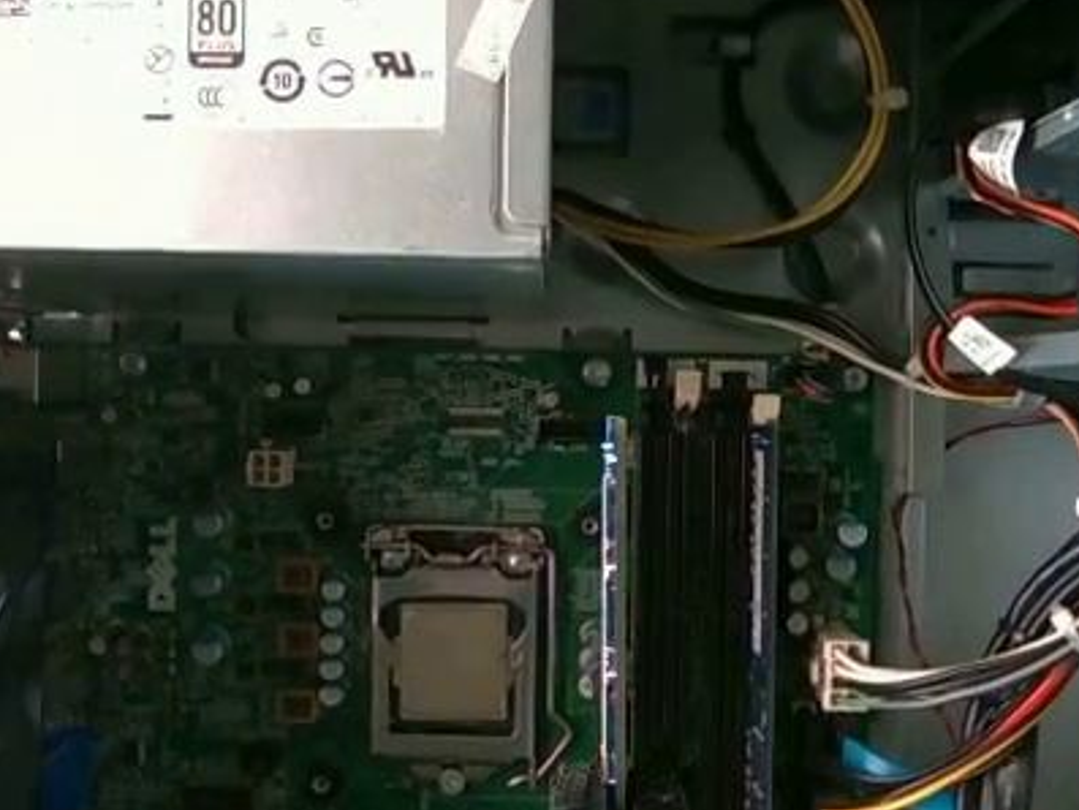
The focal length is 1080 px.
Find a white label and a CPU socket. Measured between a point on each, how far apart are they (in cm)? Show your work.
White label: at (496, 23), depth: about 16.4 cm
CPU socket: at (460, 593), depth: about 30.0 cm
Offset in the image plane: about 11.4 cm
Depth offset = 30.0 - 16.4 = 13.6 cm
Straight-line distance = sqrt(offset in the image plane^2 + depth offset^2) = sqrt(11.4^2 + 13.6^2) = 17.7 cm
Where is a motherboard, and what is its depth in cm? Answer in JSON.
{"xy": [341, 653], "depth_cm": 30.2}
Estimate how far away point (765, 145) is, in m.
0.315
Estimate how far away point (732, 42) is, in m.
0.313
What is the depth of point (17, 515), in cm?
24.5
